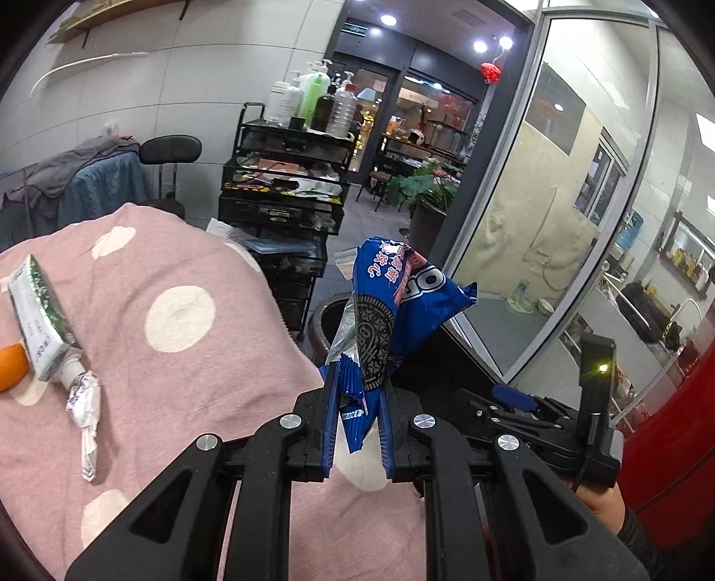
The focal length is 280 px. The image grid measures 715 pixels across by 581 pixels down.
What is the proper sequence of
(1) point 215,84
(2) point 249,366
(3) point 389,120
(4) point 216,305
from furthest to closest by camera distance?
(3) point 389,120 > (1) point 215,84 > (4) point 216,305 > (2) point 249,366

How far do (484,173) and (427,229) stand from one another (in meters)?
0.715

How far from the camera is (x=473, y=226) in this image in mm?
1483

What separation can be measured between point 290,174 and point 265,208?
0.114m

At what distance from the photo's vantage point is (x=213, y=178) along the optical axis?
107.1 centimetres

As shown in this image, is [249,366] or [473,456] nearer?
[473,456]

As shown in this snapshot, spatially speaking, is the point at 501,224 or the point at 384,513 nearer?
the point at 384,513

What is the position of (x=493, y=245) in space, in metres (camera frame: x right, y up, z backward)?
(0.879, 0.357, -1.620)

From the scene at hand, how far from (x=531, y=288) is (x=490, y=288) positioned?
0.497 metres

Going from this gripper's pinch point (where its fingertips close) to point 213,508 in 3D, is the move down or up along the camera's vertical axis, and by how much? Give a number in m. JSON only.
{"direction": "down", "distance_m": 0.017}

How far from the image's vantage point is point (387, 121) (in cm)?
358.7

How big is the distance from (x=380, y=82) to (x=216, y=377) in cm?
461.3

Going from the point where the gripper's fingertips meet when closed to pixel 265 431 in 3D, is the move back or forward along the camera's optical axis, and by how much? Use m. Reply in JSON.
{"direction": "back", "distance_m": 0.059}

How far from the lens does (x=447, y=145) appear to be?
12.584 feet

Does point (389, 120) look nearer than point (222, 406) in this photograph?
No

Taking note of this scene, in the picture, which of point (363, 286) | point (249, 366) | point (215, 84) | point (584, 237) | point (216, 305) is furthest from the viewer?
point (584, 237)

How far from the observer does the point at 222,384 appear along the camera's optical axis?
16.8 centimetres

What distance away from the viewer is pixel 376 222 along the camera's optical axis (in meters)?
2.995

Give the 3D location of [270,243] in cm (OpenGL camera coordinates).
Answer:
(-25.0, 16.1, -73.8)

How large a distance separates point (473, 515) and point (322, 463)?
0.041m

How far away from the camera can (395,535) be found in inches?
4.93

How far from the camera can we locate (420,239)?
207.1 centimetres

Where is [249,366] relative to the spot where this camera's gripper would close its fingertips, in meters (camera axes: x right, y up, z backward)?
(-0.081, -0.014, -0.057)

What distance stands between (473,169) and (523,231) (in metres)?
0.591

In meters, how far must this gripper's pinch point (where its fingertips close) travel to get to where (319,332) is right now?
0.198

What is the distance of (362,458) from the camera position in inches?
6.68

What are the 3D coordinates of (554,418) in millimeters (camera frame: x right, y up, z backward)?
(185, -111, -193)
